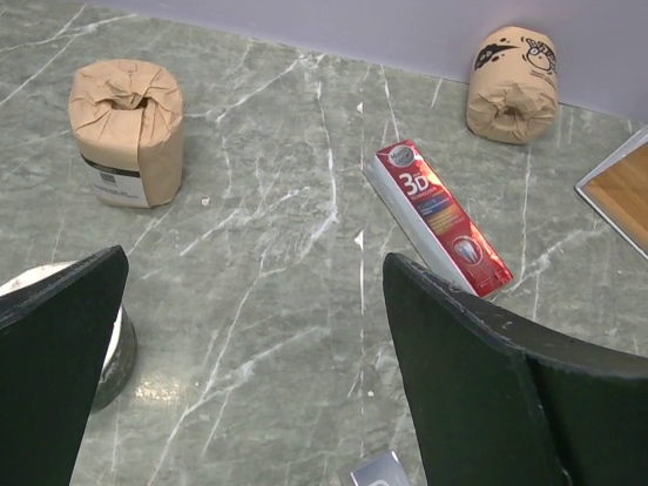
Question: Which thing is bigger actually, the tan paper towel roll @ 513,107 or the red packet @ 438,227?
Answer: red packet

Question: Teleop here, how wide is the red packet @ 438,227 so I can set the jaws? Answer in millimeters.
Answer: 66

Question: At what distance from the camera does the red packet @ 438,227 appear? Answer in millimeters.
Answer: 498

